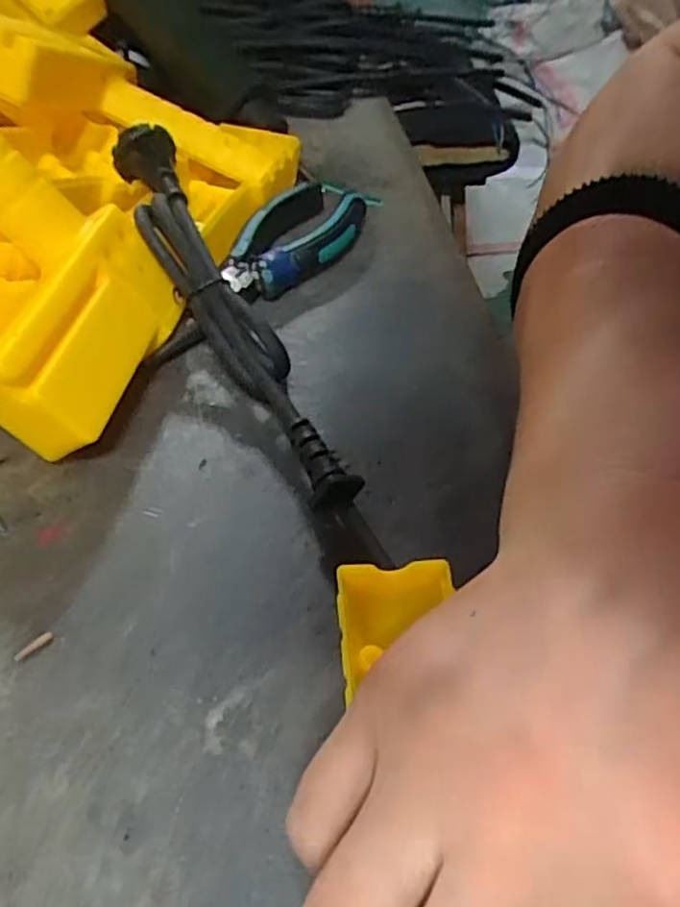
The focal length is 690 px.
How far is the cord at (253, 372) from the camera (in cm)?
29.7
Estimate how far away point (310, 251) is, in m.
0.36
